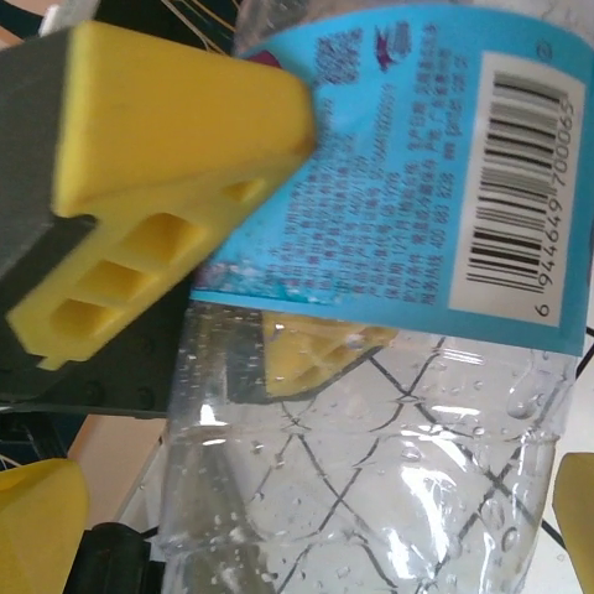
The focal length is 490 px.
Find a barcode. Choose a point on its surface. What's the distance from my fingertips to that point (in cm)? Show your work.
Where the fingertips would meet: pixel (319, 482), depth ≈ 9.3 cm
Barcode: pixel (511, 259), depth ≈ 7.1 cm
Forward = object depth - fingertip depth = 7.1 - 9.3 = -2.2 cm
Right of the fingertips ≈ 2.7 cm
Down from the fingertips ≈ -4.1 cm
Distance = √(forward² + right² + down²) = √((-2.2)² + 2.7² + (-4.1)²) = 5.4 cm
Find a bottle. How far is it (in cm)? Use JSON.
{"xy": [352, 454], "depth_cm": 7.8}
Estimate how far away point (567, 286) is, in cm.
7.4
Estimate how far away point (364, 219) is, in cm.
7.0
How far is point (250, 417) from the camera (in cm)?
8.2
